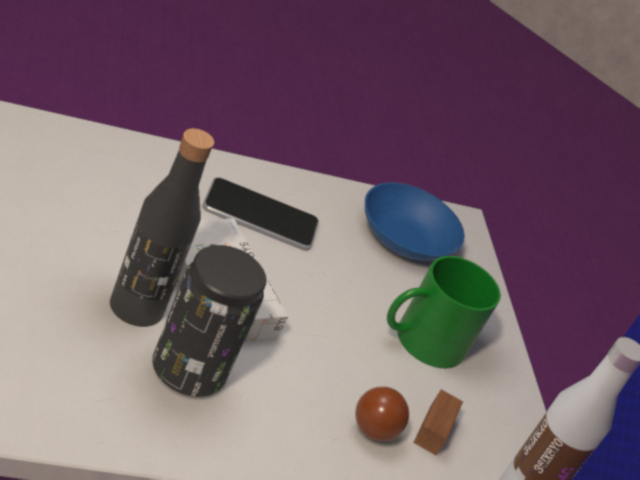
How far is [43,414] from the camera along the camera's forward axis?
1.14 meters

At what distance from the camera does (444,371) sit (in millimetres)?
1390

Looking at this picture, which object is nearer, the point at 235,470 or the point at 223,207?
the point at 235,470

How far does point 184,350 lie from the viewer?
1.18m

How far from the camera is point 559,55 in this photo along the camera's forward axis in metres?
3.78

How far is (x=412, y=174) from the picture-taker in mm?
2963

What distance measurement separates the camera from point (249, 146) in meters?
2.81

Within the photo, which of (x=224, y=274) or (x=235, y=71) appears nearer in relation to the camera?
(x=224, y=274)

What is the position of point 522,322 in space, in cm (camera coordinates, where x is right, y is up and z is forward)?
(44.7, -18.2, 267.0)

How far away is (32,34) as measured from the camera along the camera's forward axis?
9.294 feet

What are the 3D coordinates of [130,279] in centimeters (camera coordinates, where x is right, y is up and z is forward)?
(-19.4, -4.0, 123.7)

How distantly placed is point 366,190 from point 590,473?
0.64 meters

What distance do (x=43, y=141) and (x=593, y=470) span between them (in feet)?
3.31

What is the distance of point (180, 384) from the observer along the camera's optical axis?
1206 millimetres

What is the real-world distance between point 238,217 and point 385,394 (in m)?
0.33

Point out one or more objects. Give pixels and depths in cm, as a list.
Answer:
- phone (261, 213): 147.7 cm
- jar (209, 320): 115.0 cm

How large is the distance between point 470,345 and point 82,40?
1.78m

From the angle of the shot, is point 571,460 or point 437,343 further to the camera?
point 437,343
